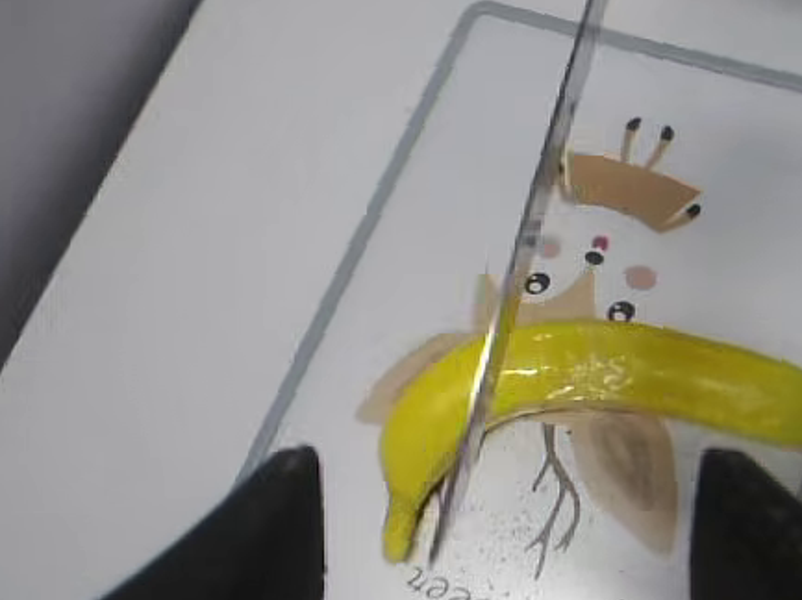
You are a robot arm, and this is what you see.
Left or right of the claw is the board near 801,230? right
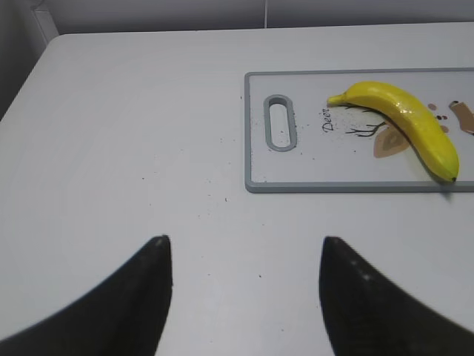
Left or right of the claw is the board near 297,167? right
